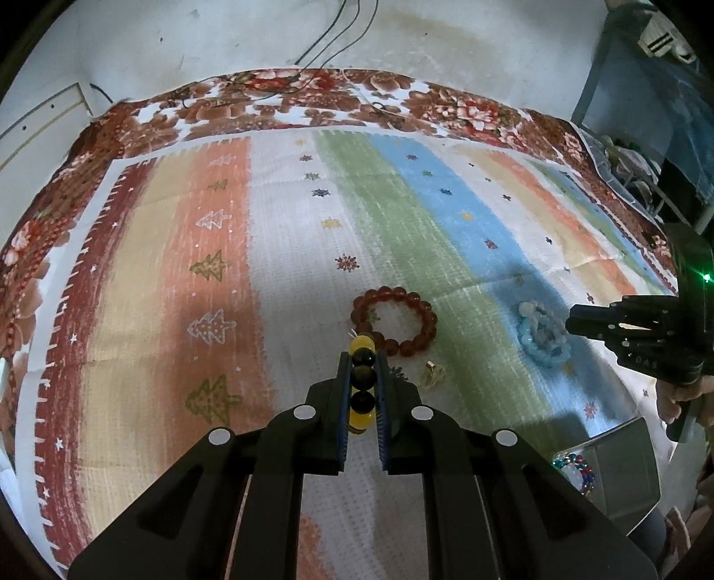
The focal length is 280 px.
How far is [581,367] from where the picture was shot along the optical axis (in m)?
0.228

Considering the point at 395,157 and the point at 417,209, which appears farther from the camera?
the point at 395,157

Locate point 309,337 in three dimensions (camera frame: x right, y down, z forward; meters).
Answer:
(-0.041, 0.034, 0.211)

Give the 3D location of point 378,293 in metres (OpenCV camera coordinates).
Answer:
(0.015, -0.001, 0.245)

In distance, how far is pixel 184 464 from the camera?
0.155ft

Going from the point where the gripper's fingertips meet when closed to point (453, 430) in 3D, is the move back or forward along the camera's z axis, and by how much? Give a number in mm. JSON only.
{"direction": "back", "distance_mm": 66}

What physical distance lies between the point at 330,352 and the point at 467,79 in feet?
3.682

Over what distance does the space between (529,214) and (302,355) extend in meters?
0.443

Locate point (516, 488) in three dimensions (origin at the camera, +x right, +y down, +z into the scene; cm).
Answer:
(3.4, 4.3, 4.2)

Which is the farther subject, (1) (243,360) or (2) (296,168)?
(2) (296,168)

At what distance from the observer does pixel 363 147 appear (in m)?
0.443

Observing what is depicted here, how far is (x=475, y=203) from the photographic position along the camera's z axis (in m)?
0.385

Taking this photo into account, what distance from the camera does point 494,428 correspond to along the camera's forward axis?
181 millimetres

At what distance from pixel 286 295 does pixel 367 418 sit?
0.489 ft

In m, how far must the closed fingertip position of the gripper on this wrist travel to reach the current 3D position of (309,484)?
0.091

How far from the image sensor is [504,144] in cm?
68.7

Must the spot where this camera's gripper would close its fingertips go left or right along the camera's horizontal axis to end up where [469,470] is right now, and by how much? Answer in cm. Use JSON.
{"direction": "right", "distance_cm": 2.5}

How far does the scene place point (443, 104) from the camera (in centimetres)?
69.9

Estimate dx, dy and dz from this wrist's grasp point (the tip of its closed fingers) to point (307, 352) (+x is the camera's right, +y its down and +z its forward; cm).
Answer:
(-4.1, 0.9, 7.3)

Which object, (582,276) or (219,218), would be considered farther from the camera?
(582,276)

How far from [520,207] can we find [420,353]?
37.3cm

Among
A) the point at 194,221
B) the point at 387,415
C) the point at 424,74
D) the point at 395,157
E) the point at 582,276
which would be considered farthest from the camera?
the point at 424,74

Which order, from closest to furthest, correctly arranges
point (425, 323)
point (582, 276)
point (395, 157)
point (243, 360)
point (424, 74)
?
1. point (243, 360)
2. point (425, 323)
3. point (582, 276)
4. point (395, 157)
5. point (424, 74)

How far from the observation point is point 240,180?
0.328 metres

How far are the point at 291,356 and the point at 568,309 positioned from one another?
32.8 centimetres

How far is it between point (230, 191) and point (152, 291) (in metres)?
0.170

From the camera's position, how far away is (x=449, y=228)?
33.0 cm
